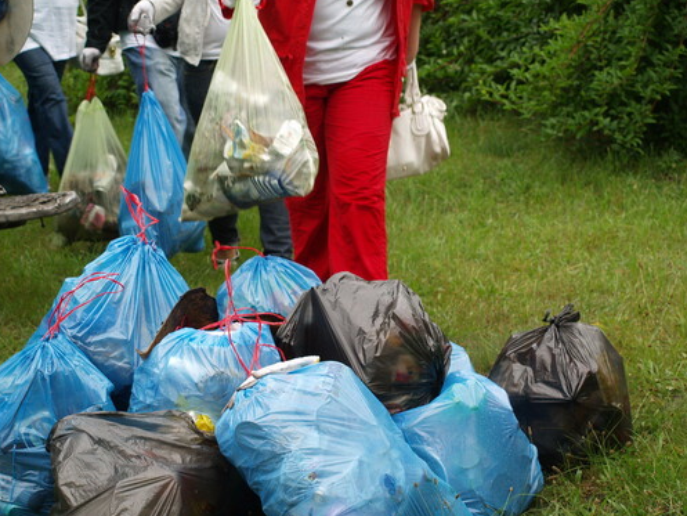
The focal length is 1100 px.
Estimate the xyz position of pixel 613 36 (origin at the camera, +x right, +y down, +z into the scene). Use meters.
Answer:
(1.49, -1.22, 6.10)

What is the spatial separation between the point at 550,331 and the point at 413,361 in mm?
506

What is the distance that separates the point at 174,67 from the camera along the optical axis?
5.39m

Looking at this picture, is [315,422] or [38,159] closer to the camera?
[315,422]

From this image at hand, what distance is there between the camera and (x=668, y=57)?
19.2 ft

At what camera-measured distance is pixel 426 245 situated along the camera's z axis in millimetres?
5334

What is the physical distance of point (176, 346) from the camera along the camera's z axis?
2971 mm

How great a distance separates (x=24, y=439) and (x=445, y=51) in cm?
540

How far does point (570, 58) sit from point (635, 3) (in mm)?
443

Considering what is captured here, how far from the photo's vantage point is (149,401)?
2959 mm

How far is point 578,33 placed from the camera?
6.01 metres

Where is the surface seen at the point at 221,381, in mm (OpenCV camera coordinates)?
(-320, 324, 2904)

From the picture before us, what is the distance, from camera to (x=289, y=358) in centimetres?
302

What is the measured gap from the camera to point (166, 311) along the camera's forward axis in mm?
3554

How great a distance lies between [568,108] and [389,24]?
8.17 feet

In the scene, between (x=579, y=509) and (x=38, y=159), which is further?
(x=38, y=159)

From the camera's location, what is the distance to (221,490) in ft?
8.74

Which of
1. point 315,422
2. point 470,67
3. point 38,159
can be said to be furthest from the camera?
point 470,67

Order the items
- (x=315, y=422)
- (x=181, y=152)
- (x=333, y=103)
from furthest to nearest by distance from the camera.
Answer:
(x=181, y=152) → (x=333, y=103) → (x=315, y=422)

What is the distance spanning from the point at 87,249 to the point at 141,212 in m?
1.53

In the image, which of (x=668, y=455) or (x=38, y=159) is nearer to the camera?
(x=668, y=455)

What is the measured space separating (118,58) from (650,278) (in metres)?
3.42

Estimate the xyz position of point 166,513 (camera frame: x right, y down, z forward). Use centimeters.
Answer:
(-40, 57, 248)
